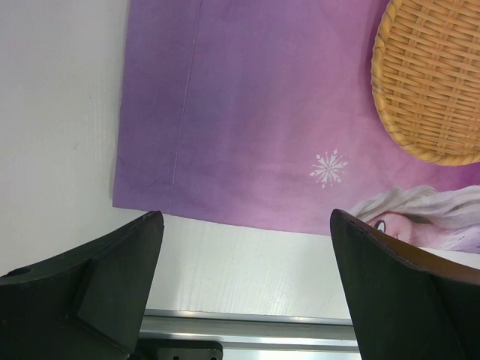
Is the fingertip distance to the wicker coaster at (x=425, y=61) shorter than 30 centimetres?
(a) No
(b) Yes
(b) Yes
